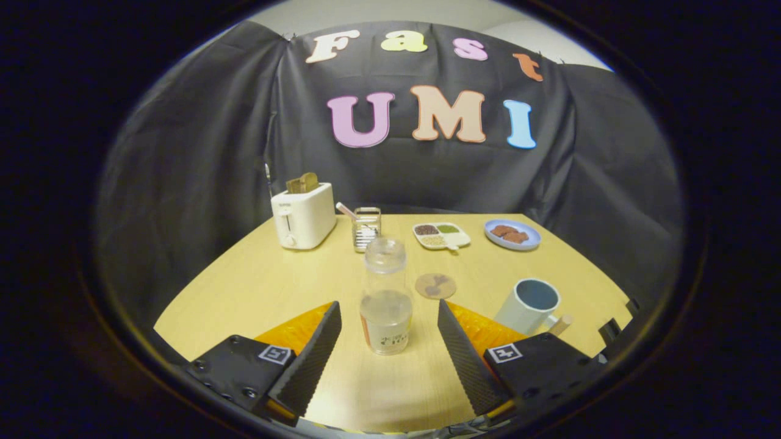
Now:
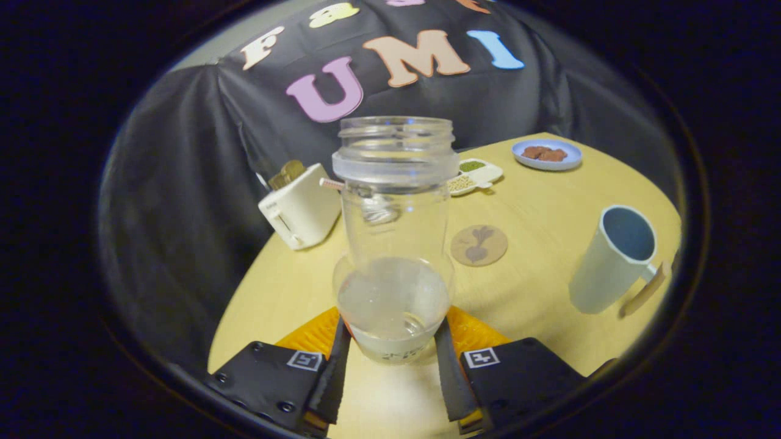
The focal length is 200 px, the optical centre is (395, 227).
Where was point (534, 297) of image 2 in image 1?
hidden
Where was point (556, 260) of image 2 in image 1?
[487, 307]
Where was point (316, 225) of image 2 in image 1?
[313, 235]
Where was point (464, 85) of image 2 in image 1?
[472, 154]
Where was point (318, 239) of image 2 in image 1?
[309, 246]
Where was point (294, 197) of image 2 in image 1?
[306, 205]
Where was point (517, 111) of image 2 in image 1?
[506, 189]
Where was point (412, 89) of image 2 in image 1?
[428, 144]
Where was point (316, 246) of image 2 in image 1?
[305, 250]
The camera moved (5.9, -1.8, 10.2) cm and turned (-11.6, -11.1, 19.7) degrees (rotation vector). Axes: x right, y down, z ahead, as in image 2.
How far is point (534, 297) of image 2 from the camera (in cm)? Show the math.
In image 1: hidden, so can't triangulate
Depth ≈ 16.9 cm
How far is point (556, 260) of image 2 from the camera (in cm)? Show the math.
In image 1: (487, 307)
Lens distortion: too large to triangulate
Depth ≈ 19.1 cm
